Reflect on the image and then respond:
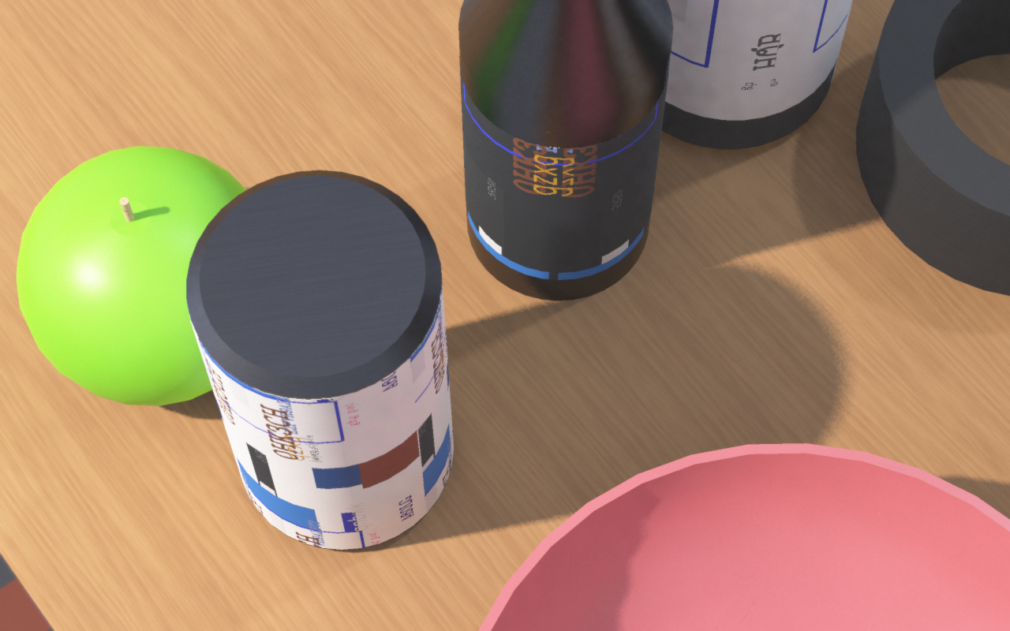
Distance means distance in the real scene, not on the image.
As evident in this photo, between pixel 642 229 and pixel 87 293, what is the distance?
17.5 centimetres

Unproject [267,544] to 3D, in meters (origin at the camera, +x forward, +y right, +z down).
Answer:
(0.623, -0.072, 0.069)

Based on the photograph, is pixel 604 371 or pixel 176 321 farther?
pixel 604 371

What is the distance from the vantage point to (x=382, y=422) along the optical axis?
0.541 m

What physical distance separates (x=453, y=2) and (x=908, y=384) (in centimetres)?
20.4

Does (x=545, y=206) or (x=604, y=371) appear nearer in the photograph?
(x=545, y=206)

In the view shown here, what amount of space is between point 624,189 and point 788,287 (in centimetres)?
8.3

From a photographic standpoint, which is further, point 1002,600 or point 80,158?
point 80,158

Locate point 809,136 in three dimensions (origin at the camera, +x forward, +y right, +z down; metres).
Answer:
(0.685, 0.102, -0.060)

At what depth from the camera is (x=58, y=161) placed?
0.682 m

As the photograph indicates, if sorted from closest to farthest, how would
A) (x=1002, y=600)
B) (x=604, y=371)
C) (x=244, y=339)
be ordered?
(x=244, y=339)
(x=1002, y=600)
(x=604, y=371)

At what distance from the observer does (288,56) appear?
700mm

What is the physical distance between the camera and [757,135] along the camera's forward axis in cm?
67.1

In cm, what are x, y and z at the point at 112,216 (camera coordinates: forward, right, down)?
(59.0, -11.3, -2.8)

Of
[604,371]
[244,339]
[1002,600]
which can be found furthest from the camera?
[604,371]

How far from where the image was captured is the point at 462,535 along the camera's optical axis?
0.624 m

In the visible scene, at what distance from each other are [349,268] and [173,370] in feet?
0.310

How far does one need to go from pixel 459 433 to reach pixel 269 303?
0.430ft

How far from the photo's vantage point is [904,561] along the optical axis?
59.6 cm

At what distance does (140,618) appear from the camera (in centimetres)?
61.3

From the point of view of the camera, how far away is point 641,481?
0.579m

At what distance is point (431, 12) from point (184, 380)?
0.578ft

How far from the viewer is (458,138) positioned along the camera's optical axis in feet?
2.249
